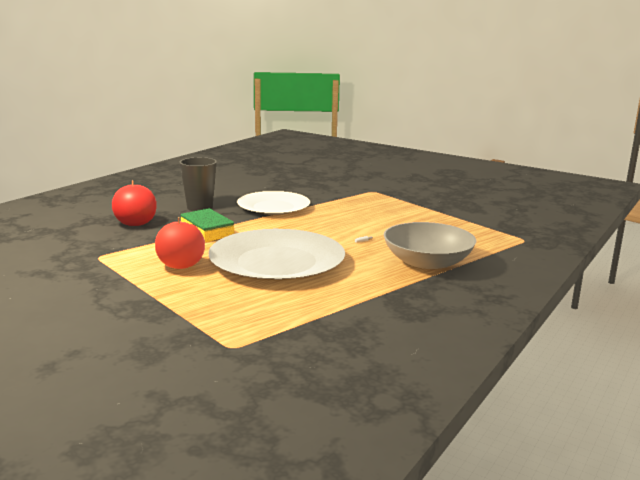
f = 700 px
I'd like the distance from the camera to the plate seen at (x=273, y=202). Give it in m. No need to be exact.
1.5 m
I'd like the distance from the camera to the bowl seen at (x=429, y=242). Give it in m. No need to be exact.
1.2 m
I'd like the distance from the camera to the spot at pixel (x=497, y=294). Give it in m. No need to be exact.
1.1 m
I'd like the distance from the camera to the sponge seen at (x=210, y=224). Give it in m. No need to be exact.
1.2 m
I'd like the distance from the camera to the spot at pixel (x=443, y=279). Give it in m. No need to be exact.
1.1 m
I'd like the distance from the camera to the spot at pixel (x=322, y=239). Give it in m. No need to be exact.
1.2 m
Would you say the spot at pixel (x=65, y=392) is behind the spot at pixel (x=359, y=187), depth-wise, from the camera's view?
No
